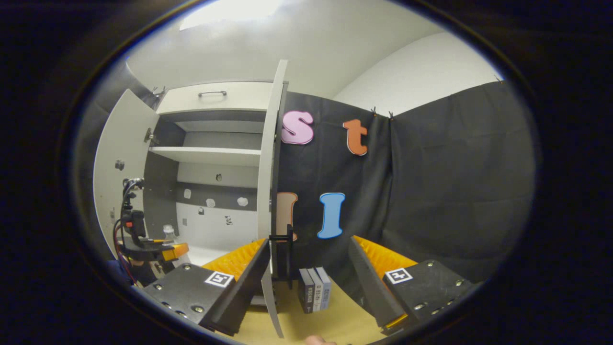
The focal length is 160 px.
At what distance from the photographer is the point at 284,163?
0.742 meters

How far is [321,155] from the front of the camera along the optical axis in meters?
0.801

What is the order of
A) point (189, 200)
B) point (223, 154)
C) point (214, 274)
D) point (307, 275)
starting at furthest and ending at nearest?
point (189, 200)
point (307, 275)
point (223, 154)
point (214, 274)

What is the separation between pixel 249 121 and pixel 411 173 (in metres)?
0.885

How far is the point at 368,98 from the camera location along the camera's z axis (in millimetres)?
1211

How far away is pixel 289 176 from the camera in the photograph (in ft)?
2.451

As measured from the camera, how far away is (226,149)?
1.282 feet

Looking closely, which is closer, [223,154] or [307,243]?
[223,154]

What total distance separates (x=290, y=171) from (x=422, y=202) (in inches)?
29.18

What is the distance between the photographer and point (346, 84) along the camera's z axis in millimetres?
1516

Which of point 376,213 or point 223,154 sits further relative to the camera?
point 376,213

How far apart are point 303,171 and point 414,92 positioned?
1.056 m

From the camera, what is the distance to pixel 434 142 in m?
0.620

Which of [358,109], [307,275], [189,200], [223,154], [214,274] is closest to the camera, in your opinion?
[214,274]

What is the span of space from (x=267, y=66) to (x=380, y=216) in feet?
6.134

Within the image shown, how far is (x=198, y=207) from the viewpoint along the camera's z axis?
1.904ft

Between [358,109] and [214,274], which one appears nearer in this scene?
[214,274]

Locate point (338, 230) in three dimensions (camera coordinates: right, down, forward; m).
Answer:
(0.177, 0.345, 0.797)

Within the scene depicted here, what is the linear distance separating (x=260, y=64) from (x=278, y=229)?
1.737m

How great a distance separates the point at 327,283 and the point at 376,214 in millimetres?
552

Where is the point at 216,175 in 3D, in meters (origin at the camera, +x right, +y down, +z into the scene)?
(-0.423, -0.005, 0.621)

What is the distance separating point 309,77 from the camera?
1435mm

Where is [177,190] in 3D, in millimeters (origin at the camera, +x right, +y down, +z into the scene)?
(-623, 81, 539)
